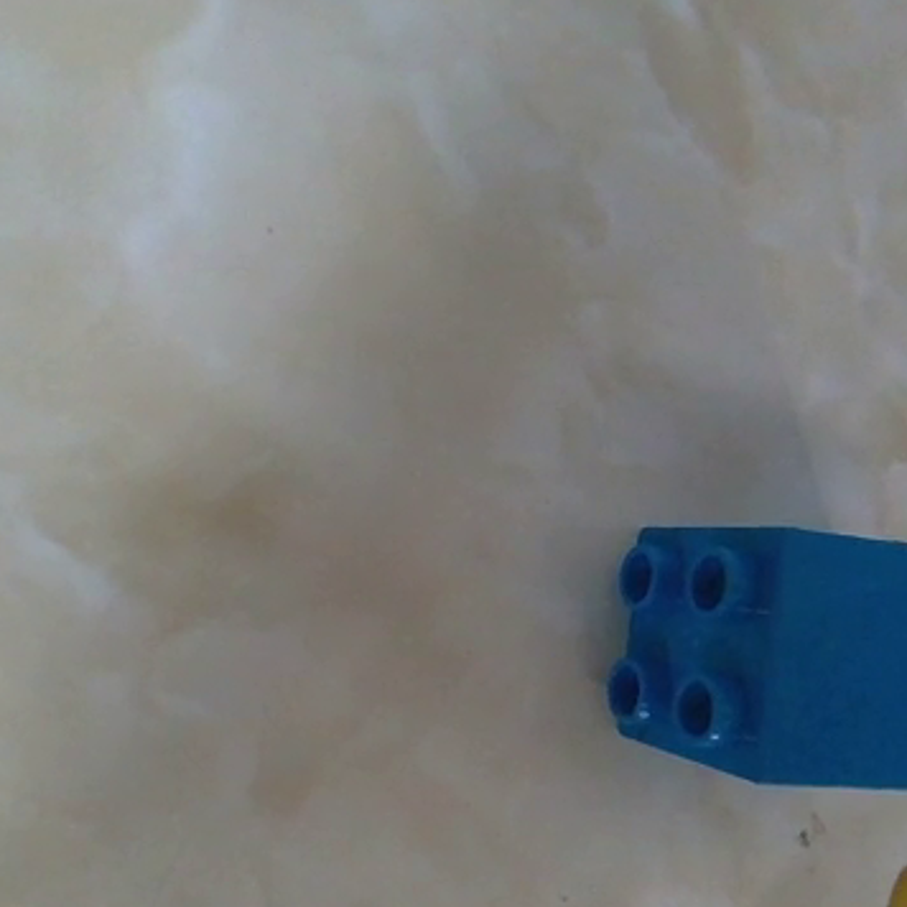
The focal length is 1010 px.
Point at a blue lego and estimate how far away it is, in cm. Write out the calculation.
Position in the image: (791, 656)
Edges: (794, 783), (818, 532)
Size in the image = sqrt((818 - 794)^2 + (783 - 532)^2) = 252 px
Physical size ≈ 3.1 cm
Depth = focal length * physical size / size in the image = 1010 * 3.1 / 252 = 12.4 cm
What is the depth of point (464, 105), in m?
0.141
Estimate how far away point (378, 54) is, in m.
0.137
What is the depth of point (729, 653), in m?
0.128
